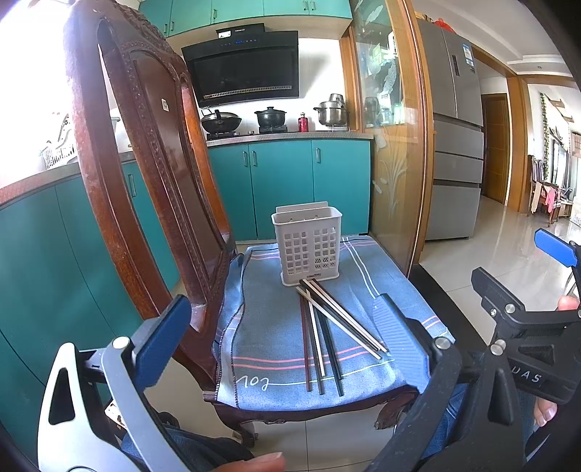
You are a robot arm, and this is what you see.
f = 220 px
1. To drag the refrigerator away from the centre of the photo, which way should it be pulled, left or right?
Right
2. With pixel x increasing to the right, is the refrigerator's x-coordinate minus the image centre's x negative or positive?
Positive
